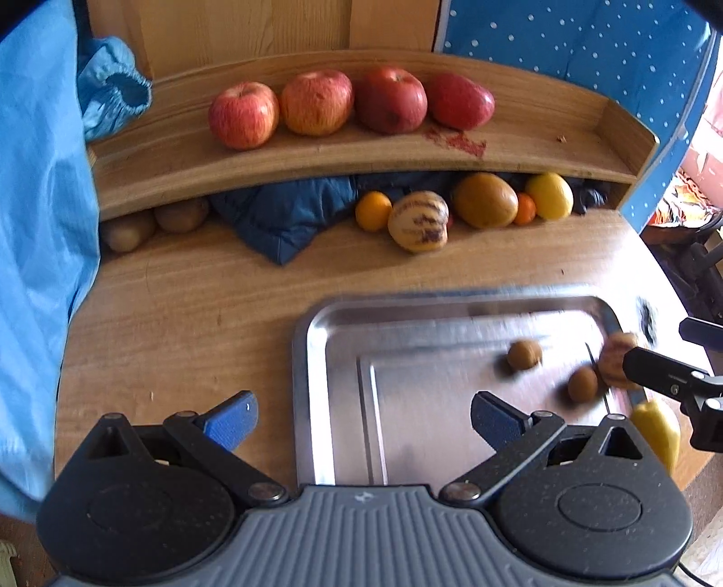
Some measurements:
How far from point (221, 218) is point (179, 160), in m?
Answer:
0.075 m.
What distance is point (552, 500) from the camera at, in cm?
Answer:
4.9 cm.
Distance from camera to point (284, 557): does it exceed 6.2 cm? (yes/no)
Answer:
No.
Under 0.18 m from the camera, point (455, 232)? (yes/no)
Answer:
No.
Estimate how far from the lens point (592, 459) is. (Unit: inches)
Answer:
2.3 in.
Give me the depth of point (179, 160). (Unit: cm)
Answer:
25.2 cm.
